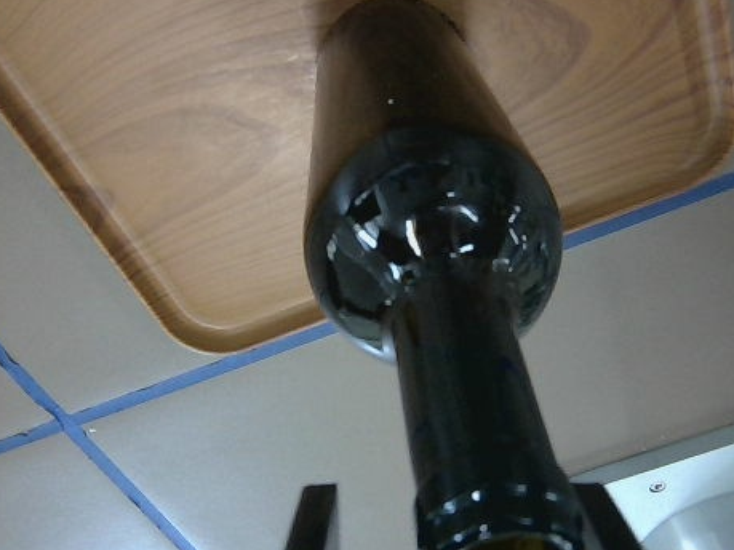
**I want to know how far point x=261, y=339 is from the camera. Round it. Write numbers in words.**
forty-one centimetres

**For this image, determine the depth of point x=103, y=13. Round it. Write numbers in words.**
thirty-one centimetres

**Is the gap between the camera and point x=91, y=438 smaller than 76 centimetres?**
yes

